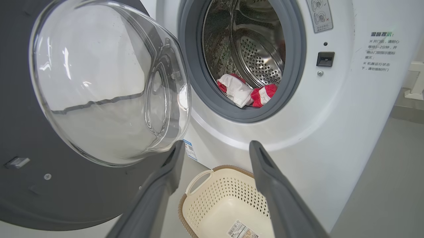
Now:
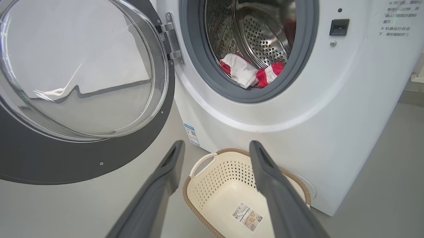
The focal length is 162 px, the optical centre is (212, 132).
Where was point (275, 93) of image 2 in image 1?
[269, 114]
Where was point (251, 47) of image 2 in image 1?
[248, 65]
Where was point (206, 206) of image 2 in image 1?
[202, 224]
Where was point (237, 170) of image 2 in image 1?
[233, 186]
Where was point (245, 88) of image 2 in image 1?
[241, 107]
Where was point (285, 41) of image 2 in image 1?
[279, 61]
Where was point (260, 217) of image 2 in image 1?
[256, 236]
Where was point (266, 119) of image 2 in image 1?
[261, 138]
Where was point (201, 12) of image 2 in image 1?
[198, 36]
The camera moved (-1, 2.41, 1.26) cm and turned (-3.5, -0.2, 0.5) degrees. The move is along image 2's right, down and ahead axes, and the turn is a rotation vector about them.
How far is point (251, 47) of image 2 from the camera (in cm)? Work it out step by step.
Same point in image 1: (248, 65)
Lens distortion: small
Without the rotation = (248, 65) rotated by (3.5, 0.2, -0.5) degrees = (249, 53)
Disparity in y = 53 - 47 = 6 px, too small to triangulate
Estimated depth ~ 73.8 cm
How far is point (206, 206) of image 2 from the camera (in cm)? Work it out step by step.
Same point in image 1: (202, 224)
Lens distortion: small
Without the rotation = (202, 224) rotated by (3.5, 0.2, -0.5) degrees = (204, 211)
Disparity in y = 211 - 206 = 5 px, too small to triangulate
Estimated depth ~ 55.0 cm
